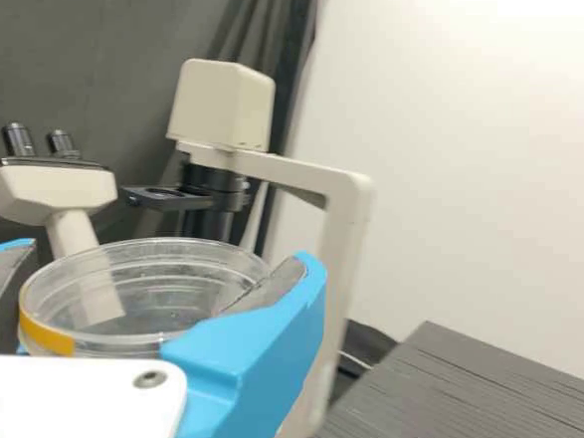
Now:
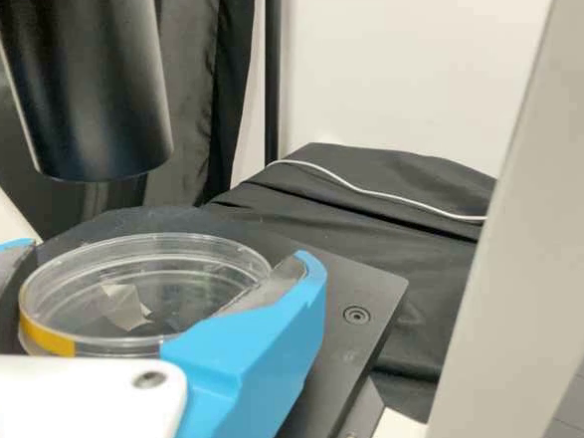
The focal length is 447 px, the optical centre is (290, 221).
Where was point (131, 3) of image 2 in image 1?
[216, 221]
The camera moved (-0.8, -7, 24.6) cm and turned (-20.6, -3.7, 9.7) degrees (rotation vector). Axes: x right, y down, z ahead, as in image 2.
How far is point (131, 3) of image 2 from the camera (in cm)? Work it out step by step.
Same point in image 1: (216, 221)
Lens distortion: small
Without the rotation = (216, 221) rotated by (20.6, 3.7, -9.7) degrees = (229, 66)
Disparity in x = 229 − 131 = 98 px
Pixels from centre = 229 − 290 = -61 px
Depth = (focal length × move right − pixels from centre × move ahead) / disparity = (447 × (-0.8) − (-61) × 24.6) / 98 = (-357.6 − (-1500.6)) / 98 = 1143 / 98 = 11.7 cm
